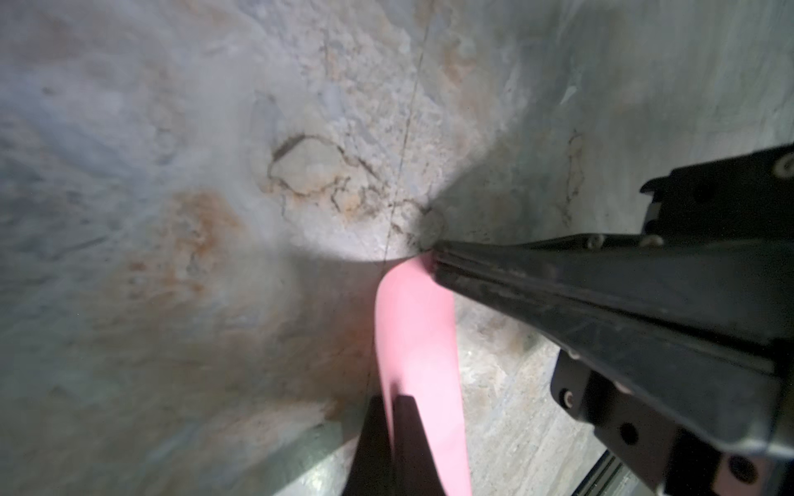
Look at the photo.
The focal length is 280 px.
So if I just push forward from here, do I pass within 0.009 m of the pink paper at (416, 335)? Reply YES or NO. NO
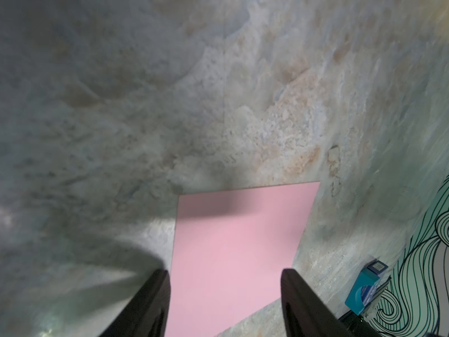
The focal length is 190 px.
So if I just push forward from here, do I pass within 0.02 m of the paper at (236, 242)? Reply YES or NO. YES
